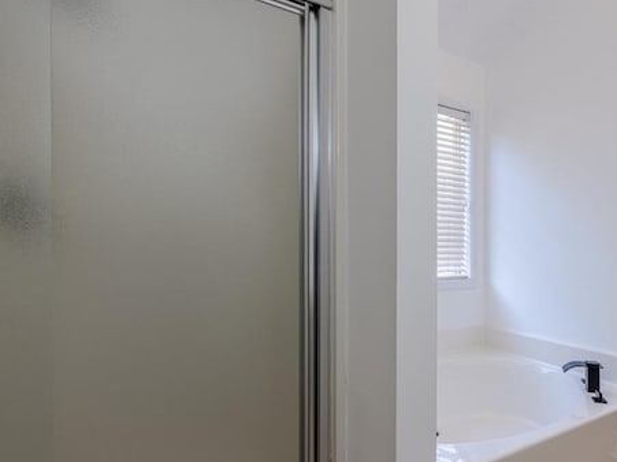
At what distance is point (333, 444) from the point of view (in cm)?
113

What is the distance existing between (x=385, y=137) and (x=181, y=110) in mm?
464

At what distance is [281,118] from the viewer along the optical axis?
112 cm

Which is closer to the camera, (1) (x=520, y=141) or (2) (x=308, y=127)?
(2) (x=308, y=127)

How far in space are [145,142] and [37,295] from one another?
37 cm

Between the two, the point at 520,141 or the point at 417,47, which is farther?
the point at 520,141

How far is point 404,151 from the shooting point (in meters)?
0.97

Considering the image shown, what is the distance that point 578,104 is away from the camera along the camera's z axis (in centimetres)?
222

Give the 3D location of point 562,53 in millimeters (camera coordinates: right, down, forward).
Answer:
(1419, -987, 2296)

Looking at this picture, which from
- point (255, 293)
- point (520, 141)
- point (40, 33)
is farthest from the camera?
point (520, 141)

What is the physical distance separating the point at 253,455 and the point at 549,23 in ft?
8.67

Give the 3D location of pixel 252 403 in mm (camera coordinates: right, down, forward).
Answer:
(-137, 433, 1072)

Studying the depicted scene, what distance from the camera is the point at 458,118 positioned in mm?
2663

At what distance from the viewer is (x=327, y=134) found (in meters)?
1.16

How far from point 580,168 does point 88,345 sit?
7.81 feet

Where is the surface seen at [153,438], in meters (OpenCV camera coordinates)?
(-0.34, 0.46, 0.96)

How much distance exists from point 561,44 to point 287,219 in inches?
84.0

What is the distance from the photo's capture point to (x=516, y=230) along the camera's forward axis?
254cm

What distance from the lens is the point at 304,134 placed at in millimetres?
1154

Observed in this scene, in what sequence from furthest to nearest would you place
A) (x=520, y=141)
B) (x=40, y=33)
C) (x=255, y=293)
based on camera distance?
(x=520, y=141)
(x=255, y=293)
(x=40, y=33)

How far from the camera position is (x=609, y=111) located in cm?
207

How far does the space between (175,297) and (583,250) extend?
214 cm

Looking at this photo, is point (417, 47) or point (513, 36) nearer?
point (417, 47)
